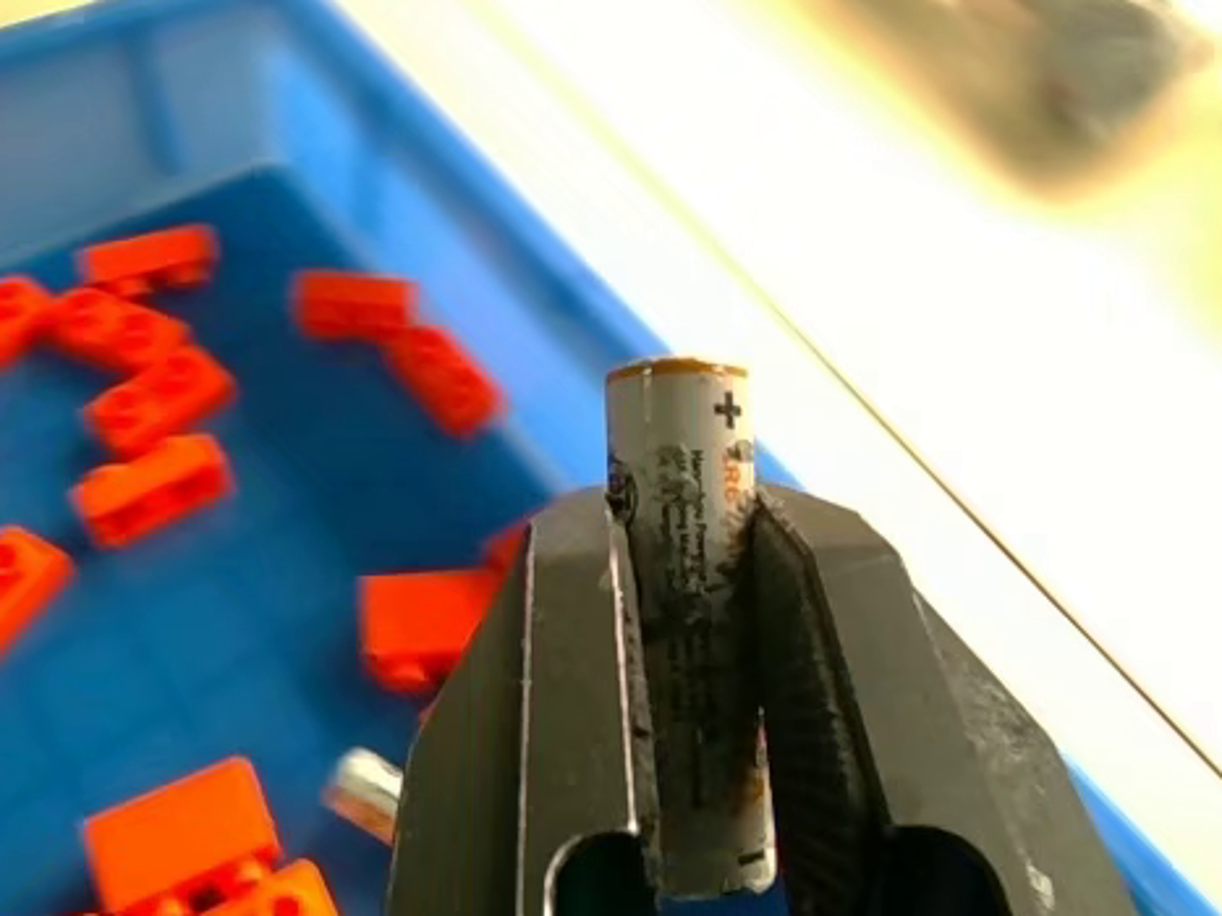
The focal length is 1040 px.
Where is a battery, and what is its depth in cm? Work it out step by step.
Pixel: (692, 621)
Opposite edges: (677, 358), (700, 900)
Size in pixels = sqrt((700 - 677)^2 + (900 - 358)^2) = 542 px
Real size ≈ 4.7 cm
Depth = focal length * real size / size in pixels = 1040 * 4.7 / 542 = 9.0 cm
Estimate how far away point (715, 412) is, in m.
0.093
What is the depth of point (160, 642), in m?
0.223
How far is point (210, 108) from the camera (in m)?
0.282
